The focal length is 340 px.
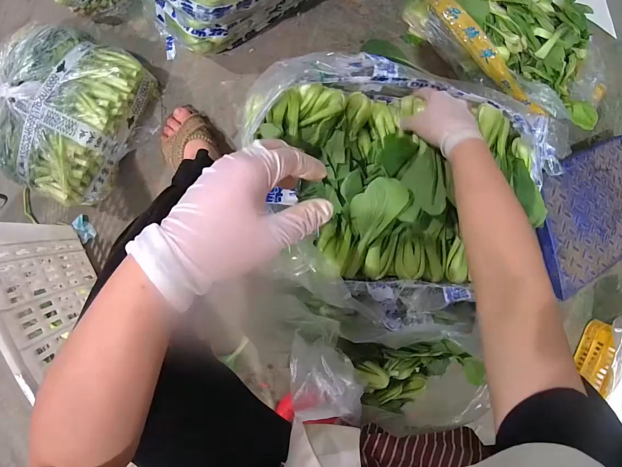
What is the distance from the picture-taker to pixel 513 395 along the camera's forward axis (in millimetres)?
221

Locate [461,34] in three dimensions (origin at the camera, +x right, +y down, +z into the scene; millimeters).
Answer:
(287, -400, 538)

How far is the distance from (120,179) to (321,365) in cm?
61.7

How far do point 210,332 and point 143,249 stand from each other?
0.513 m

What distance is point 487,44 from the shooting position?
0.527m

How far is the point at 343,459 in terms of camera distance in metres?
0.277

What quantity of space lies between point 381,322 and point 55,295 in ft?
1.823

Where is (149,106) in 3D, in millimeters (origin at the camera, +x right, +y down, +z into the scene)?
(-340, -275, 623)

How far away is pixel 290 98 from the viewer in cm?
47.9

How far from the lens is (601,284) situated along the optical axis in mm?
690

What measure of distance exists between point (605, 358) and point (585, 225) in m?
0.366

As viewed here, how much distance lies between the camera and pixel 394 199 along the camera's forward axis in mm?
498

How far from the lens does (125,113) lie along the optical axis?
557 mm

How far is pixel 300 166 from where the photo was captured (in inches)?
10.17

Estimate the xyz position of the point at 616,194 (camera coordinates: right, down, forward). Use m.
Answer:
(0.758, -0.122, 0.584)

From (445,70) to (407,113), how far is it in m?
0.268

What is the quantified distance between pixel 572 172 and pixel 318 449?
0.746m

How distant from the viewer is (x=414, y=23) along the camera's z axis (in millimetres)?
580
